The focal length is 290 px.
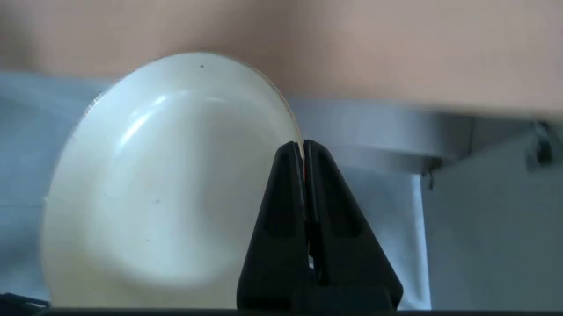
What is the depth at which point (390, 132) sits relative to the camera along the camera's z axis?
1.512 feet
